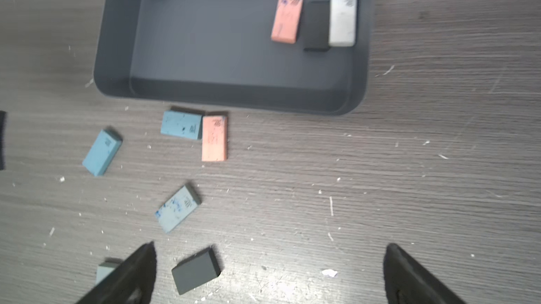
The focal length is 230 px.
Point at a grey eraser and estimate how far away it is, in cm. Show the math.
Position in the image: (196, 270)
Edge pixels: (174, 281), (217, 259)
Span in pixels = √((217 − 174)² + (281 − 259)²) = 48 px
Physical span ≈ 4.7 cm
Depth = focal length × physical span / span in pixels = 230 × 4.7 / 48 = 22.5 cm
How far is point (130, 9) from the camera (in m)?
0.273
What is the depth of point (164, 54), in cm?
27.2
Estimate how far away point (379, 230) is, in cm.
21.7
